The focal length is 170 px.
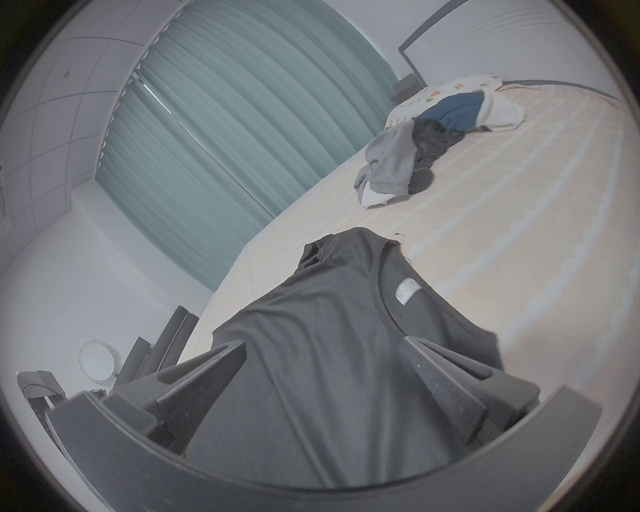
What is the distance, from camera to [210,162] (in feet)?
4.43

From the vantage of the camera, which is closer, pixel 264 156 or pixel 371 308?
pixel 371 308

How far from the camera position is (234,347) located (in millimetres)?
81

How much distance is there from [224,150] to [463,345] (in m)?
1.87

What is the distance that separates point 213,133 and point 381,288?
1.83 metres

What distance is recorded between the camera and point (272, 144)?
1299 mm

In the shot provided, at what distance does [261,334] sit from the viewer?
33.6 cm

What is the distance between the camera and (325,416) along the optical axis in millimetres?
146

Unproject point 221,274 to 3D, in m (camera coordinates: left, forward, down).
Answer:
(1.380, 2.232, 0.250)

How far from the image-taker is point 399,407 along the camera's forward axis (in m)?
0.11

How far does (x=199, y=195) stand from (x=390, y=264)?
201.1 cm

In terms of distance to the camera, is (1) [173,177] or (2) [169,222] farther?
(2) [169,222]

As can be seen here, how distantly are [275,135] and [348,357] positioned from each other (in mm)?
1622

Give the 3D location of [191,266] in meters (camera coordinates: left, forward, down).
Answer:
(1.836, 2.130, 0.129)

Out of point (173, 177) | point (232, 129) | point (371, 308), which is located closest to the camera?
point (371, 308)

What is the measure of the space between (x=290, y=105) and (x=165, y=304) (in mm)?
2705

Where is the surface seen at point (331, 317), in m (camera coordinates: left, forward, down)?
(-0.018, 0.246, 0.089)

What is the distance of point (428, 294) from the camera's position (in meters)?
0.17

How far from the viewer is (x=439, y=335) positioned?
0.444 feet

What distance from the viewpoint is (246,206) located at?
1.63 meters

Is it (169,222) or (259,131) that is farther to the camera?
(169,222)

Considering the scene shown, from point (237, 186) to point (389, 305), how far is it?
1.75 meters

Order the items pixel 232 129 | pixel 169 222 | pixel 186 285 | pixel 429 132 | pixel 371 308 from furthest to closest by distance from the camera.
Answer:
pixel 186 285, pixel 169 222, pixel 232 129, pixel 429 132, pixel 371 308
